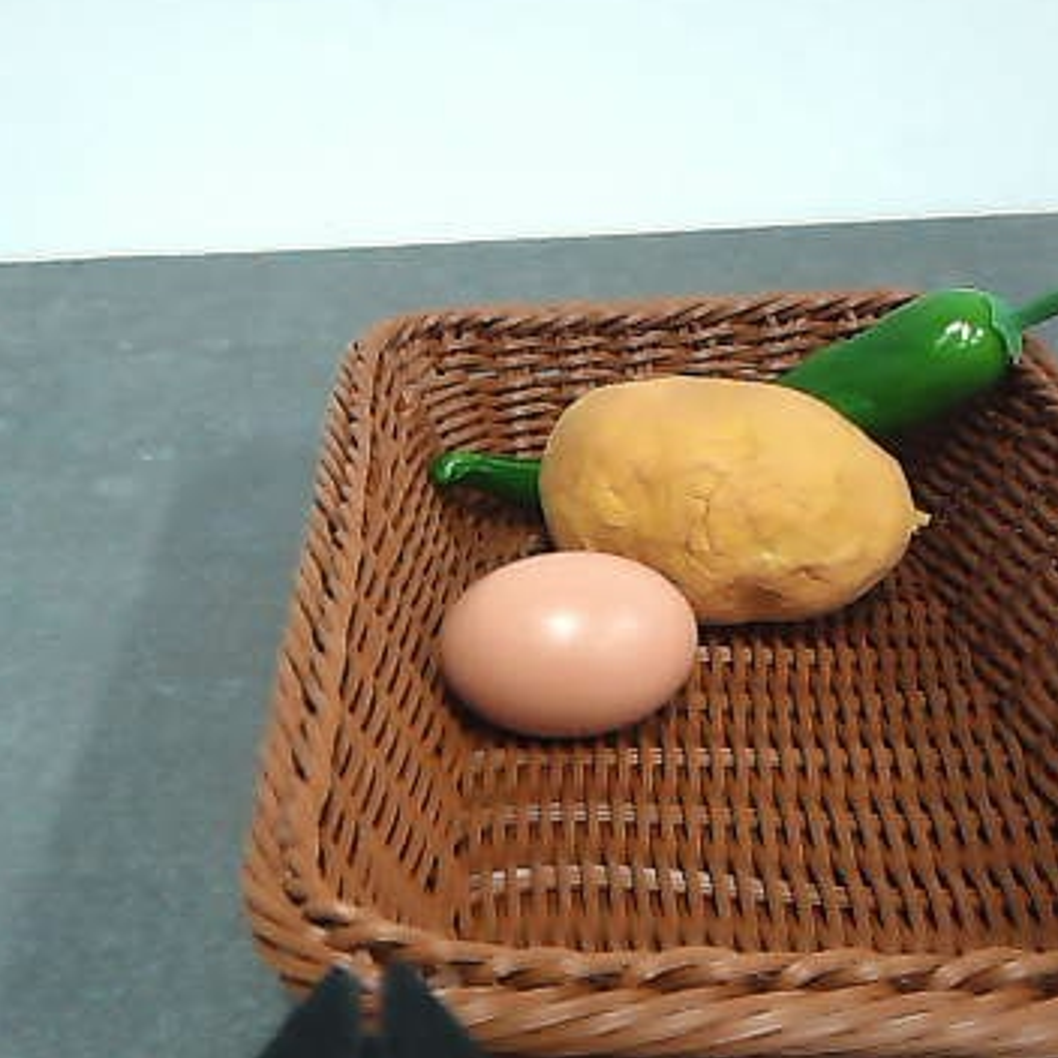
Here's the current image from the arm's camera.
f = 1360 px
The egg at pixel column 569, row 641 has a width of 59 mm.
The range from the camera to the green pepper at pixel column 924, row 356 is 367 mm.
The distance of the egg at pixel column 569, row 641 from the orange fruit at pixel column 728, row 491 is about 59 mm.
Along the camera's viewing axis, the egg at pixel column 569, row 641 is 303 mm out.
